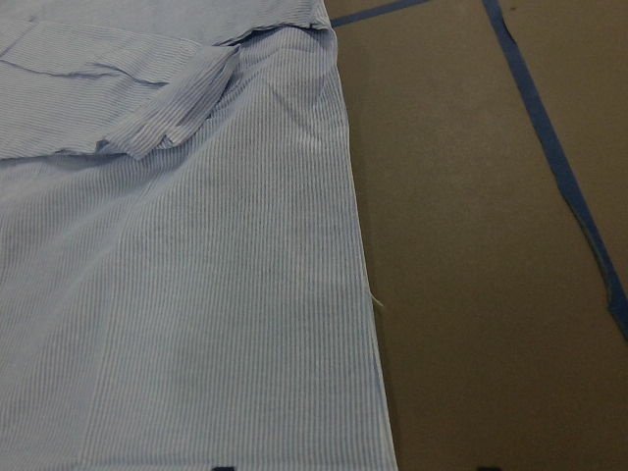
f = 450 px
<question>What distance is pixel [275, 317] from the camera at?
A) 0.508 m
B) 0.117 m
C) 0.244 m</question>
<answer>C</answer>
<question>What distance is pixel [287, 425] from the camera at?
A) 0.216 m
B) 0.103 m</question>
<answer>A</answer>
<question>What distance is pixel [339, 401] from the camera at?
A) 0.125 m
B) 0.216 m</question>
<answer>B</answer>
<question>What distance is pixel [270, 175] from the camera at?
A) 0.290 m
B) 0.184 m</question>
<answer>A</answer>
<question>What distance is pixel [40, 408] from the camera at?
A) 0.059 m
B) 0.522 m
C) 0.253 m
D) 0.123 m</question>
<answer>C</answer>
<question>What distance is pixel [173, 319] from the camera at?
A) 0.126 m
B) 0.259 m</question>
<answer>B</answer>
